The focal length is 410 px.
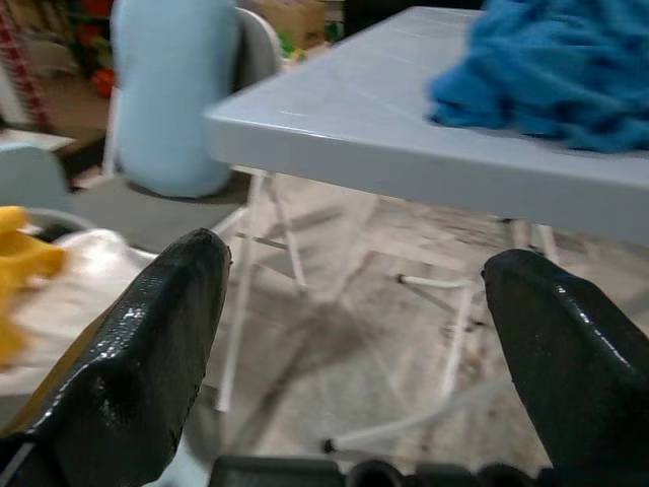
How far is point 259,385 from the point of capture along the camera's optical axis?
3.323 ft

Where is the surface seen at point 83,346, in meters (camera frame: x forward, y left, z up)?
(0.060, 0.035, -0.015)

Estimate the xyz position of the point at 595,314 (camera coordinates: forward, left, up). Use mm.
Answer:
(69, -46, -12)

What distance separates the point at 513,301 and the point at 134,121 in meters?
0.968

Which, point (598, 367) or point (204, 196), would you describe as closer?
point (598, 367)

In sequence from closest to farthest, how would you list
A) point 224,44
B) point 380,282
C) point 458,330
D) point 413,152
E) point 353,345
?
point 413,152 → point 224,44 → point 458,330 → point 353,345 → point 380,282

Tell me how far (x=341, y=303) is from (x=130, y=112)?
73.5 centimetres

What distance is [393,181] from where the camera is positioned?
1.063 feet

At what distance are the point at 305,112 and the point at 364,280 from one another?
93.0cm

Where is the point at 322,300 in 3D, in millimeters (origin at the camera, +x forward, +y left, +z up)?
(1220, 3, -175)

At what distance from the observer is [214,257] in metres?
0.089

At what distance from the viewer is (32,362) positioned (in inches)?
13.64

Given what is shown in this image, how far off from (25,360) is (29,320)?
0.139ft

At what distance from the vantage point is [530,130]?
301 mm

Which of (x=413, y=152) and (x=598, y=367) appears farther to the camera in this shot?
(x=413, y=152)

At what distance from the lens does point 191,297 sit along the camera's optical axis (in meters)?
0.074

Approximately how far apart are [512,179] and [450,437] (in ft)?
2.602

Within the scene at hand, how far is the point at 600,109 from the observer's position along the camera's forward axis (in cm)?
27.0

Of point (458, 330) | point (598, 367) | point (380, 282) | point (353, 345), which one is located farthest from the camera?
point (380, 282)

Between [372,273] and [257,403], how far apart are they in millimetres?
532

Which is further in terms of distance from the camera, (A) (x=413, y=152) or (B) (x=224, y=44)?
(B) (x=224, y=44)

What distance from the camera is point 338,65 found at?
525mm

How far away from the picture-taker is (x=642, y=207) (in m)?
0.253
